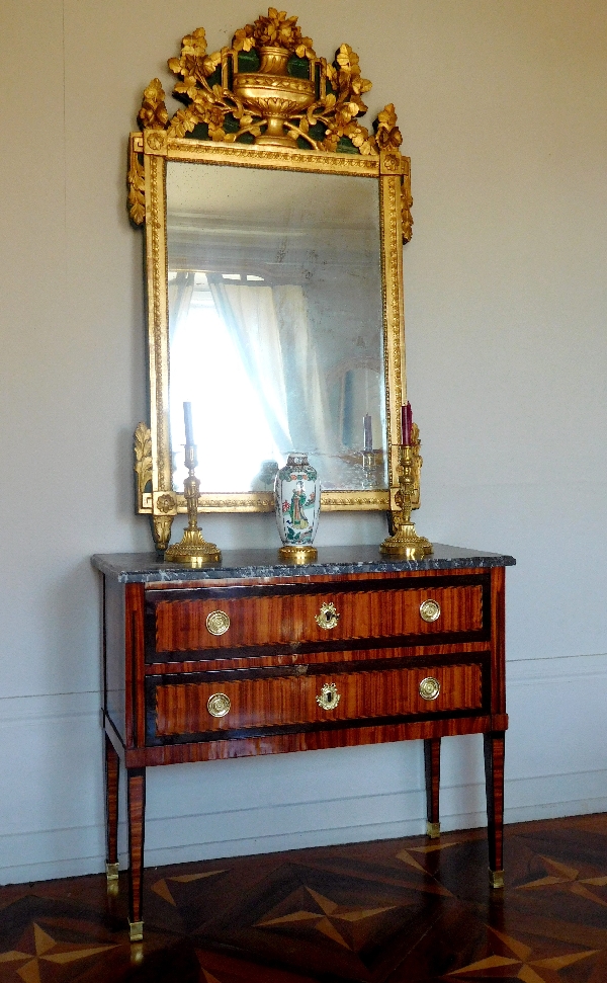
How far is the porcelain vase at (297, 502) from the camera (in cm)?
251.8
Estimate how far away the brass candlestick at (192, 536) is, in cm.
239.5
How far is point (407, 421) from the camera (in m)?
2.641
